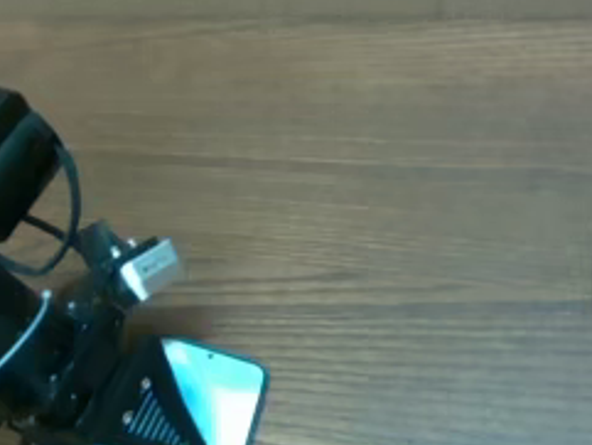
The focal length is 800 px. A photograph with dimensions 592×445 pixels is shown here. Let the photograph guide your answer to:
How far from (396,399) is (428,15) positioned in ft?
1.126

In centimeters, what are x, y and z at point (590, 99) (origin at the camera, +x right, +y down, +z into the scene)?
(20.9, -8.7, 60.6)

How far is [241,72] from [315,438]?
0.332m

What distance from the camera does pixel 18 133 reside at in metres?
0.393

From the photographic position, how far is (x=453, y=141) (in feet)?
1.967

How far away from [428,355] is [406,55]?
270 mm

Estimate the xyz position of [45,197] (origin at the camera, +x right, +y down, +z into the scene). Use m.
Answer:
(-0.200, -0.020, 0.620)

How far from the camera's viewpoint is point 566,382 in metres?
0.475

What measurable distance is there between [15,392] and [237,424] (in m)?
0.142

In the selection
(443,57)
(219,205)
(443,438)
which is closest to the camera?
(443,438)

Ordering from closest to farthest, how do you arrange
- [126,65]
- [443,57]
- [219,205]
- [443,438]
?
1. [443,438]
2. [219,205]
3. [443,57]
4. [126,65]

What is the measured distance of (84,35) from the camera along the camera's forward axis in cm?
73.8

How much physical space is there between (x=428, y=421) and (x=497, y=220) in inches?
6.05

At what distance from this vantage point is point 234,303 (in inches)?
21.10

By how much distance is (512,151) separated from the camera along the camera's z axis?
58.5 centimetres

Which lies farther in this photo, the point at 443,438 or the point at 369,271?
the point at 369,271

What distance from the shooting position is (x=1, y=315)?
37.3cm

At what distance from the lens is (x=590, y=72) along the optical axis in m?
0.622

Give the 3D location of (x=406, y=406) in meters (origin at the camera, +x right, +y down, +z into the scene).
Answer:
(0.064, 0.110, 0.477)

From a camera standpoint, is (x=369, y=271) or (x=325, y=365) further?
(x=369, y=271)

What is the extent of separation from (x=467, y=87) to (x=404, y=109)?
5.1cm

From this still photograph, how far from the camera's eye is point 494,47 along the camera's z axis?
653mm

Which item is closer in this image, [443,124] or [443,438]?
[443,438]
